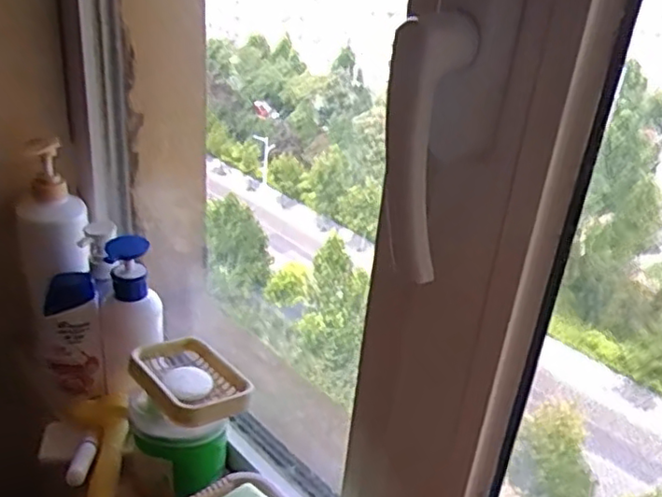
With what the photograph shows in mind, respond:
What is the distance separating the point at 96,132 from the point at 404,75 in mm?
566

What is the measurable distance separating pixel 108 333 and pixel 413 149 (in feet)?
1.65

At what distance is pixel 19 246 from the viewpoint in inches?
29.17

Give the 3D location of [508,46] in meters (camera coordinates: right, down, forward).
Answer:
(0.085, -0.097, 0.314)

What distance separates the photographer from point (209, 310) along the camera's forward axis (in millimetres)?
1167

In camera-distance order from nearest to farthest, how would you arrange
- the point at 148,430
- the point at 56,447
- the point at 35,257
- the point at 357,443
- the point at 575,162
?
the point at 575,162 → the point at 357,443 → the point at 148,430 → the point at 56,447 → the point at 35,257

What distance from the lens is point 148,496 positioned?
63.4 centimetres

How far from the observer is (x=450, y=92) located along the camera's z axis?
12.45 inches

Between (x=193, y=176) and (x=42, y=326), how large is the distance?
1.371ft

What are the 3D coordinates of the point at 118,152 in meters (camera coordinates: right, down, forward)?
(-0.250, -0.112, 0.766)

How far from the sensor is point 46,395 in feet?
2.40

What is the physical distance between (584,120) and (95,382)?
0.58 metres

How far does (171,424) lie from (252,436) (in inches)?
4.59

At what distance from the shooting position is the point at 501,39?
311mm

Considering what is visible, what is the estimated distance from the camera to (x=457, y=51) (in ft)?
0.97

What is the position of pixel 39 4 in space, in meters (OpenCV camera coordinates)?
(-0.278, -0.233, 0.624)

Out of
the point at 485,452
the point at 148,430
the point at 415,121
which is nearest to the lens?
the point at 415,121

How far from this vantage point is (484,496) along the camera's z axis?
0.44 metres

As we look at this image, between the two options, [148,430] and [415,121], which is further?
[148,430]

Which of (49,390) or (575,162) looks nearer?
(575,162)

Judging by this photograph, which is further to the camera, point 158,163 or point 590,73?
point 158,163

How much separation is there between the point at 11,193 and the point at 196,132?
34.2 centimetres

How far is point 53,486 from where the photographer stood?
2.719ft
